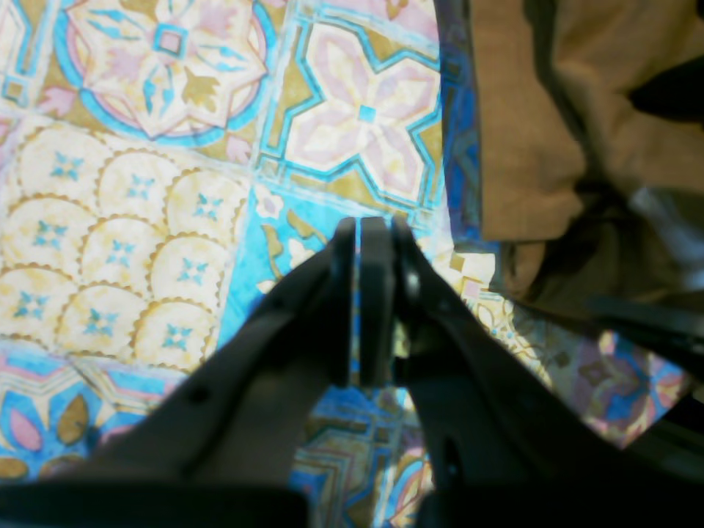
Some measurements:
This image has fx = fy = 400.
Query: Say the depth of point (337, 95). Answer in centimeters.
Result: 18.8cm
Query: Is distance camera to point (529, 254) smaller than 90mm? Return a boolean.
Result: False
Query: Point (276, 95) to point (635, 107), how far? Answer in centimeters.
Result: 15.6cm
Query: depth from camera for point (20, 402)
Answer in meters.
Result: 0.162m
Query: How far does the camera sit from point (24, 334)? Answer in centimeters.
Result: 16.3cm
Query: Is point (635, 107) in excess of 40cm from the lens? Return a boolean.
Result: False
